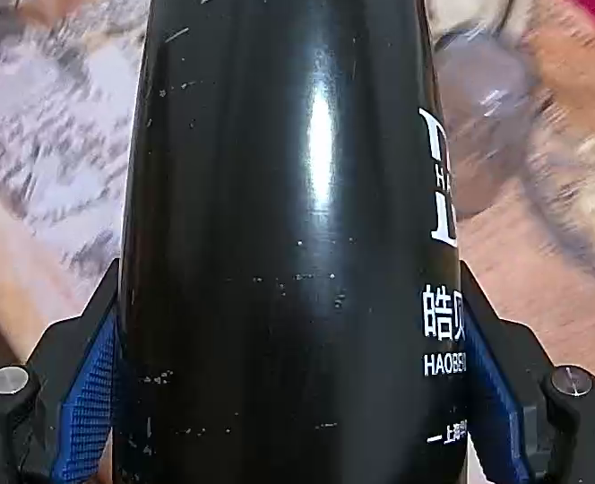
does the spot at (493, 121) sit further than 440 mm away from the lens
nope
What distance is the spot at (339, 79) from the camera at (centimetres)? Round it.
Roughly 8 cm.
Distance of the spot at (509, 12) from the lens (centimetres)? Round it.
46 cm or so.
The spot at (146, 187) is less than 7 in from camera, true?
yep
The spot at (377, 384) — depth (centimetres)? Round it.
I'd say 8 cm.
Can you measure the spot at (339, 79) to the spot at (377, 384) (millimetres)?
Roughly 46 mm.
